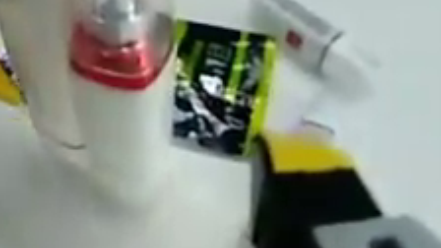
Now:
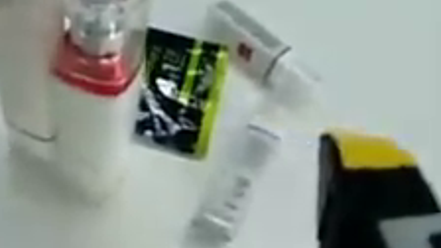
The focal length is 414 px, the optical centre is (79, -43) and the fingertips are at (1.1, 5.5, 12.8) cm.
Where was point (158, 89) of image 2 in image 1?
[202, 87]
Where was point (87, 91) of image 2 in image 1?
[111, 87]
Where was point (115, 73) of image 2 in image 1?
[139, 64]
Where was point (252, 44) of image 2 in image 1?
[301, 31]
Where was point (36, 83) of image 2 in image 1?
[60, 84]
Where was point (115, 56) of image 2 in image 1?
[137, 43]
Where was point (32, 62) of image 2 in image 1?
[53, 60]
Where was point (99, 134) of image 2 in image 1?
[130, 136]
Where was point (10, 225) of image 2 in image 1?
[42, 242]
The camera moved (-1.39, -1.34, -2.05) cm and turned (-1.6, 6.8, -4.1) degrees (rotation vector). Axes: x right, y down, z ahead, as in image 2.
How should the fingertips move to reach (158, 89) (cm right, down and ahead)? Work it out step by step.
Same point in image 1: (202, 87)
Lens distortion: too large to triangulate
Depth ≈ 31.1 cm
Right of the camera ≈ 6.2 cm
Down from the camera ≈ 10.4 cm
Offset = (right, down, depth) − fingertips = (6.2, 10.4, 31.1) − (1.1, 5.5, 12.8) = (5.1, 4.9, 18.3) cm
Between the fingers? no
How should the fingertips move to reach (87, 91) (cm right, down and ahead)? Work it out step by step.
Same point in image 1: (111, 87)
Lens distortion: small
Without the rotation = (111, 87) rotated by (1.6, -6.8, 4.1) degrees = (53, 74)
Shift in x = 53 − 87 = -34 px
Pixels from centre = 53 − 79 = -26 px
Depth = (focal length × move right − pixels from centre × move ahead) ÷ shift = (414 × (-1.39) − (-26) × (-2.05)) ÷ (-34) = (-575.46 − 53.3) ÷ (-34) = -628.76 ÷ (-34) = 18.5 cm
Right of the camera ≈ 0.4 cm
Down from the camera ≈ 6.2 cm
Offset = (right, down, depth) − fingertips = (0.4, 6.2, 18.5) − (1.1, 5.5, 12.8) = (-0.7, 0.7, 5.7) cm
Between the fingers? no
